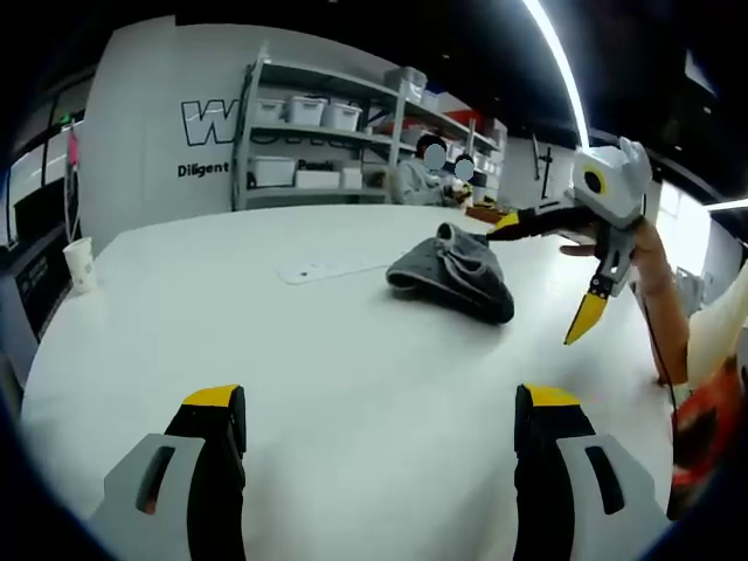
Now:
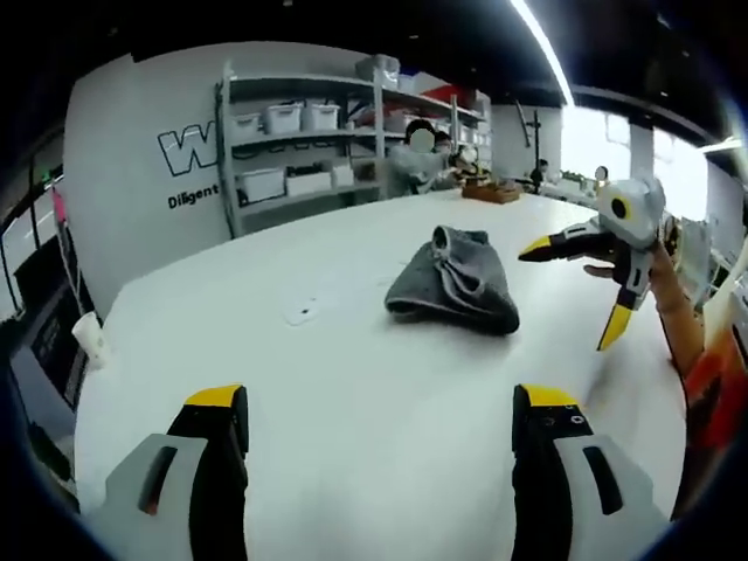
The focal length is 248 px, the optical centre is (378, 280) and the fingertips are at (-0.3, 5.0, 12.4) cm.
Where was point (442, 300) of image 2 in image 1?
[442, 280]
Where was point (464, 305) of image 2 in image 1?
[463, 285]
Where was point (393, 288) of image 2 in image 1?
[395, 263]
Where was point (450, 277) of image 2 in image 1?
[452, 262]
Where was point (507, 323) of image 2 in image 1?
[503, 310]
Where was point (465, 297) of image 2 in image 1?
[465, 277]
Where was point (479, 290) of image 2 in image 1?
[480, 270]
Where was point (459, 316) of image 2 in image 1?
[457, 297]
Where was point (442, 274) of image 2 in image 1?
[444, 259]
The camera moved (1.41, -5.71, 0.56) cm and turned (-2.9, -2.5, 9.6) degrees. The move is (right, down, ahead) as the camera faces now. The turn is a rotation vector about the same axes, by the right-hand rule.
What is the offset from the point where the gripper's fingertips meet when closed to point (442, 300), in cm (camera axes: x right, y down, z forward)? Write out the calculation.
Match in image 1: (442, 280)
Lens distortion: small
Corrected for the turn = (442, 280) rotated by (2.9, 2.5, -9.6) degrees = (452, 256)
Disparity in y = 256 - 300 = -44 px
Pixels from centre = 256 - 280 = -24 px
Depth = (focal length * move down - pixels from centre * move ahead) / disparity = (248 * (-5.71) - (-24) * 0.56) / (-44) = (-1416.08 - (-13.44)) / (-44) = -1402.64 / (-44) = 31.9 cm
Right of the camera ≈ 8.4 cm
Down from the camera ≈ 2.7 cm
From the fingertips = (right, down, depth) - fingertips = (8.4, 2.7, 31.9) - (-0.3, 5.0, 12.4) = (8.7, -2.3, 19.5) cm
Between the fingers? no
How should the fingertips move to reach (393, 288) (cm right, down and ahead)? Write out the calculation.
Match in image 1: (395, 263)
Lens distortion: small
Corrected for the turn = (395, 263) rotated by (2.9, 2.5, -9.6) degrees = (402, 247)
Disparity in y = 247 - 288 = -41 px
Pixels from centre = 247 - 280 = -33 px
Depth = (focal length * move down - pixels from centre * move ahead) / disparity = (248 * (-5.71) - (-33) * 0.56) / (-41) = (-1416.08 - (-18.48)) / (-41) = -1397.6 / (-41) = 34.1 cm
Right of the camera = (x - centre x) * depth / focal length = (393 - 378) * 34.1 / 248 = 2.1 cm
Down from the camera = (y - centre y) * depth / focal length = (288 - 280) * 34.1 / 248 = 1.1 cm
From the fingertips = (right, down, depth) - fingertips = (2.1, 1.1, 34.1) - (-0.3, 5.0, 12.4) = (2.4, -3.9, 21.7) cm
Between the fingers? no
